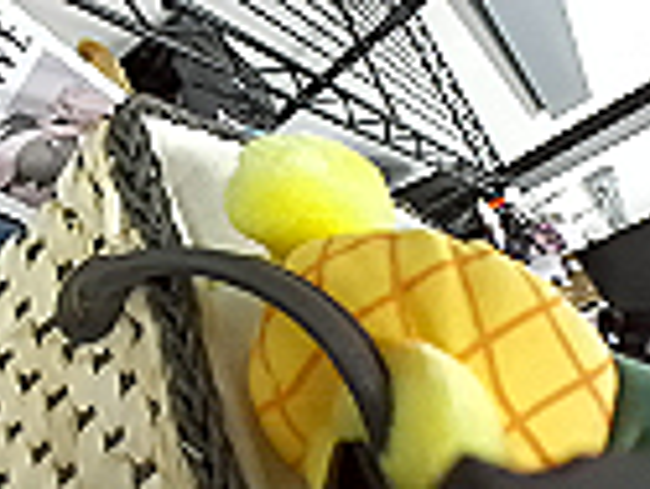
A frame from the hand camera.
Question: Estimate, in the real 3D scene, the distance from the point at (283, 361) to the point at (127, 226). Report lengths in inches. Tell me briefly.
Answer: Estimated: 3.0 inches.

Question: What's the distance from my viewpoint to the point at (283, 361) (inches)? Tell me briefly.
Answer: About 5.1 inches.

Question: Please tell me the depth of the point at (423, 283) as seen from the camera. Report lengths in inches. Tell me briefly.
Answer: Somewhere near 4.8 inches.

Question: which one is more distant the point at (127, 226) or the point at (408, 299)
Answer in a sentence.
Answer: The more distant is the point at (127, 226).

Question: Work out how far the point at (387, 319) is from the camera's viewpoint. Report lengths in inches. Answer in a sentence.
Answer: The depth is 4.8 inches.

